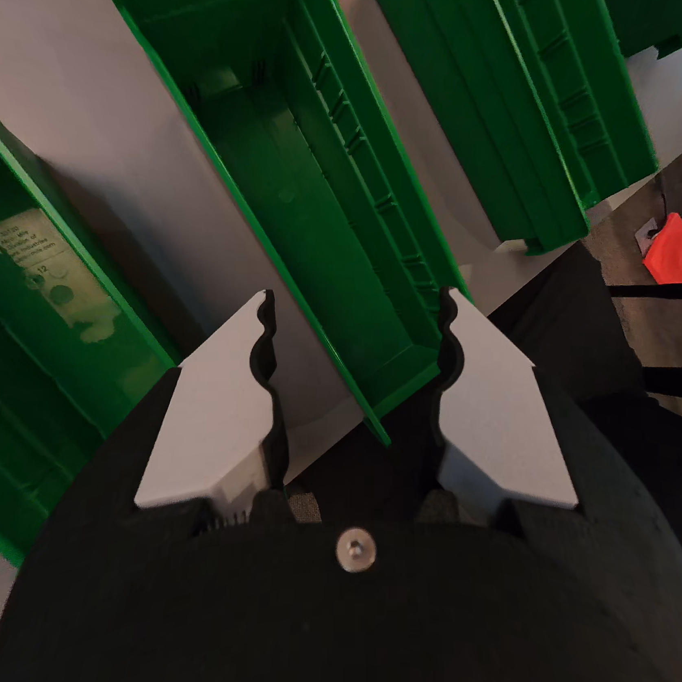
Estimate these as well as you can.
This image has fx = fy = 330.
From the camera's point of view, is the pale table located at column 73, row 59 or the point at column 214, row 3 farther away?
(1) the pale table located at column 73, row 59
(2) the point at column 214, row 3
(1)
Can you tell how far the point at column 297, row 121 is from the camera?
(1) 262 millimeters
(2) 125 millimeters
(1)
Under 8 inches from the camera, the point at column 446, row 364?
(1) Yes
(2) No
(1)
